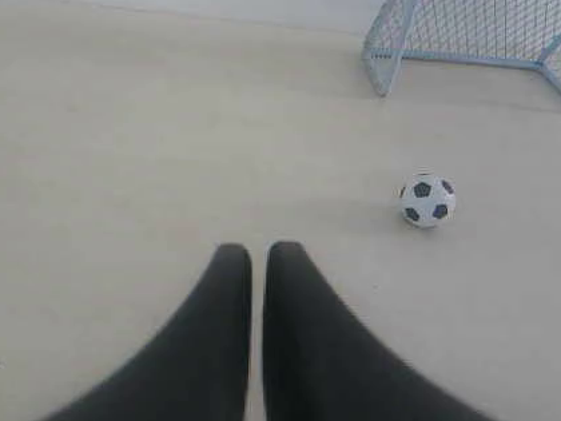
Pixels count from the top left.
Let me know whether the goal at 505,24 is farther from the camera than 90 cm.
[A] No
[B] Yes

A

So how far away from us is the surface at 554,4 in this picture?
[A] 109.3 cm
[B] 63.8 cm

B

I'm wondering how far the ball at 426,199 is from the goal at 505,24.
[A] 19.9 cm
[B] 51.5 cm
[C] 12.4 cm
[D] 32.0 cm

D

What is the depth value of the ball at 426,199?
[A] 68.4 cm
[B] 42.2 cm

B

